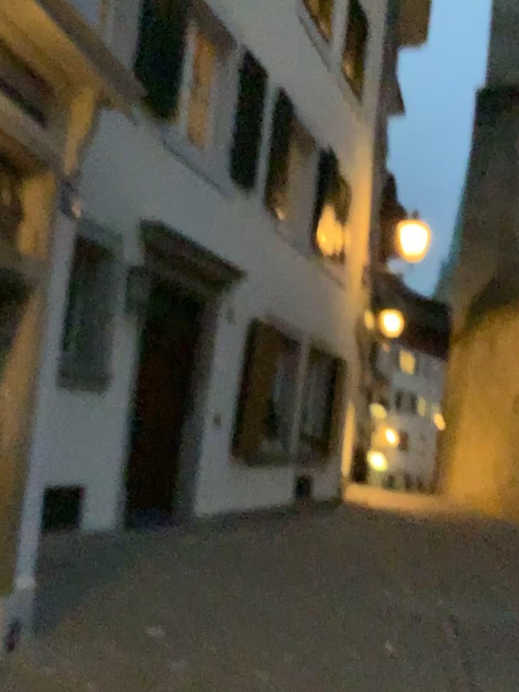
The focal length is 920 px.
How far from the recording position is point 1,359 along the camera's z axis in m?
4.59

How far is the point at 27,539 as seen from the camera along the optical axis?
4.65 m

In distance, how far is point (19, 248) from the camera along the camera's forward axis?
14.9ft

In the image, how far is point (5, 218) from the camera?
14.4 ft

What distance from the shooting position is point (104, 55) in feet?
15.4

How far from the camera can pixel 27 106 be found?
168 inches

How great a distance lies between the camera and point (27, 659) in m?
4.49
